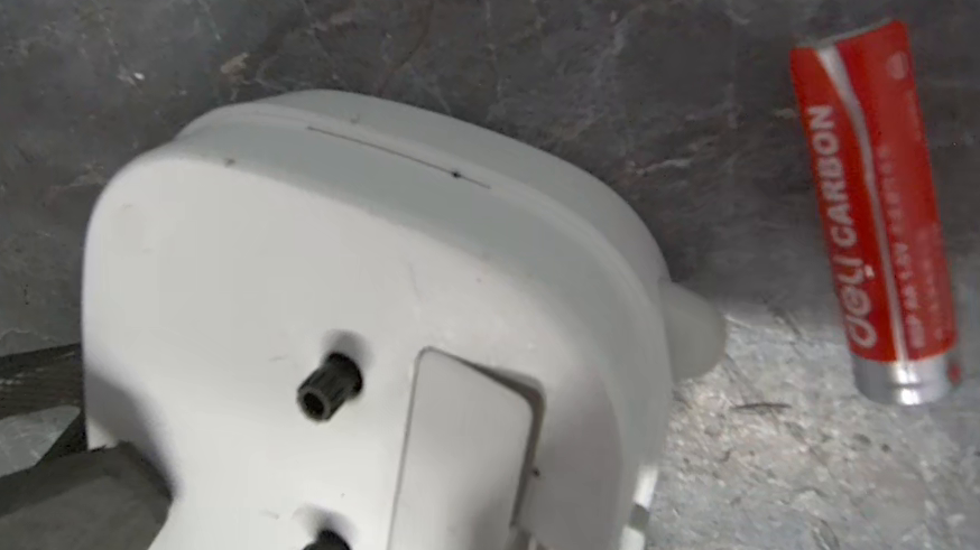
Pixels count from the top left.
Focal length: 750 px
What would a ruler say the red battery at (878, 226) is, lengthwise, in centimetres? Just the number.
4.7
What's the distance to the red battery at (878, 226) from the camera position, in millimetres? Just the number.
96
